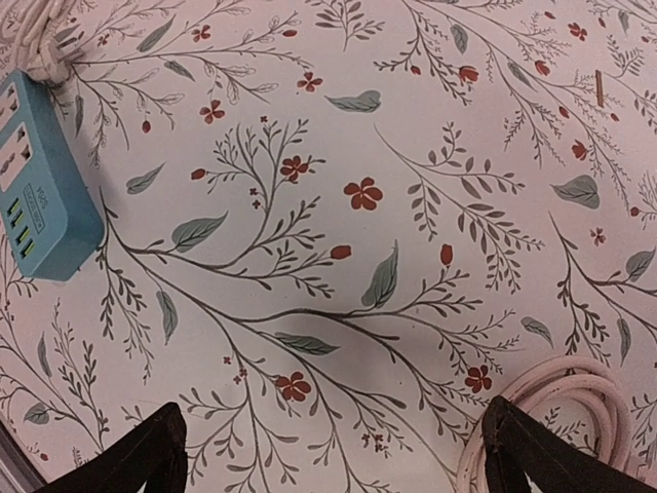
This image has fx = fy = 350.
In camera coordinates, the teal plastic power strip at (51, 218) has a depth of 139 mm.
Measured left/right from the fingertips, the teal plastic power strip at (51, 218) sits 142 mm left.
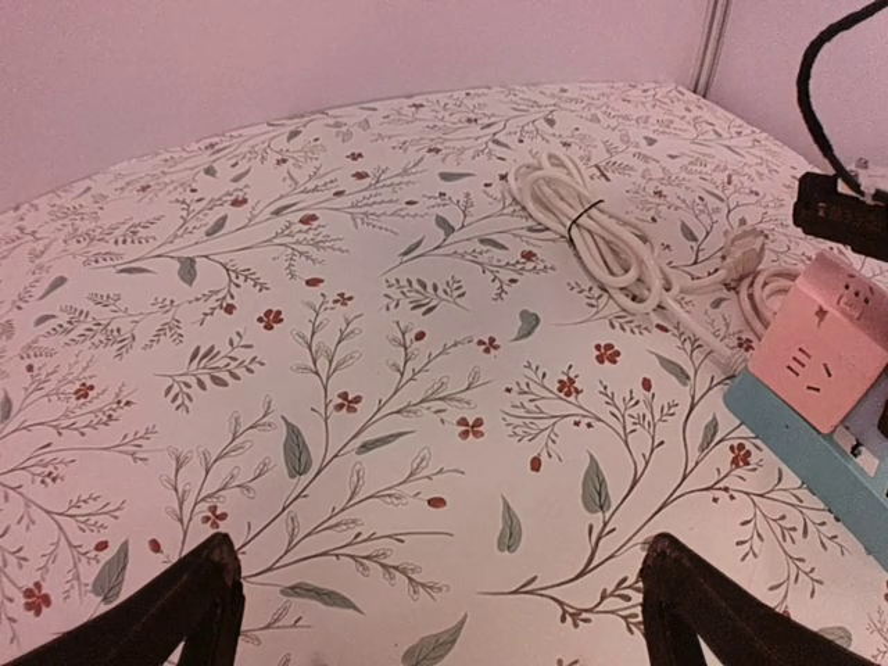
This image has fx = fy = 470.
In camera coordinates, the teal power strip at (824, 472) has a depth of 183 mm.
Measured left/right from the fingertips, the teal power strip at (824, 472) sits 200 mm right.
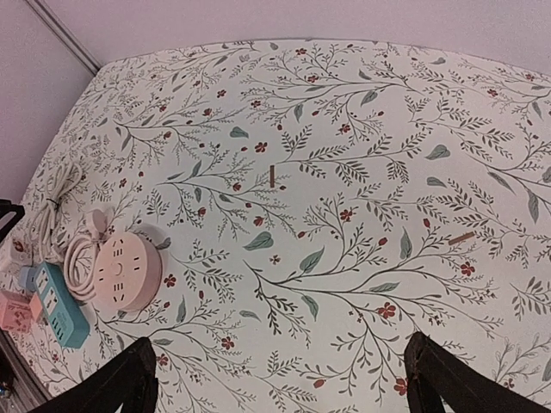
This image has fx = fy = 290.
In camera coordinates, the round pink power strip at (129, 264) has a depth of 320 mm.
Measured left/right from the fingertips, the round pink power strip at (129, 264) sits 178 mm left.
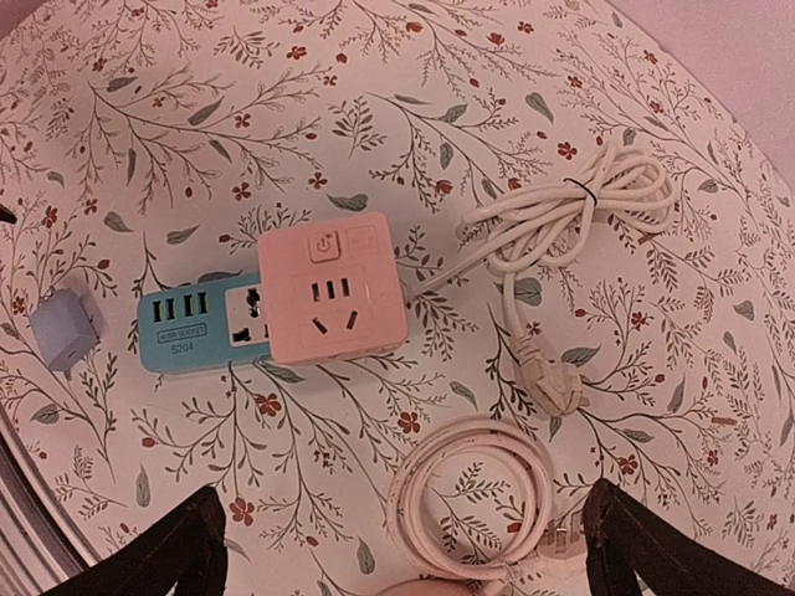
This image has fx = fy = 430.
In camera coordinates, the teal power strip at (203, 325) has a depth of 228 mm.
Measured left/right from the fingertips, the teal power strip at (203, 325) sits 114 mm left.
